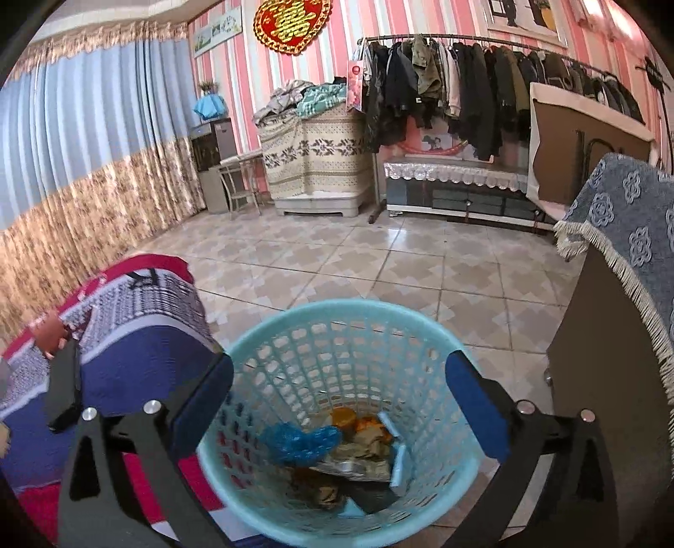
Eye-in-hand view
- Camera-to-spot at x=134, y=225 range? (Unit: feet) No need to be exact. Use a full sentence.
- From where the picture was taken, the spot at x=134, y=225 is about 7 ft away.
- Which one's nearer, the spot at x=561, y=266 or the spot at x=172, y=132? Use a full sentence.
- Of the spot at x=172, y=132 and the spot at x=561, y=266, the one nearer the lens is the spot at x=561, y=266.
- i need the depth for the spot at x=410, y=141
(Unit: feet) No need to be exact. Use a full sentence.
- From the lens, the spot at x=410, y=141 is about 6 ft away.
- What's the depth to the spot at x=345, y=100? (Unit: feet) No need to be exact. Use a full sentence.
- The spot at x=345, y=100 appears at a camera distance of 5 ft.
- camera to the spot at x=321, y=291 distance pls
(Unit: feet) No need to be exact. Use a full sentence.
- The spot at x=321, y=291 has a depth from the camera of 4 ft.
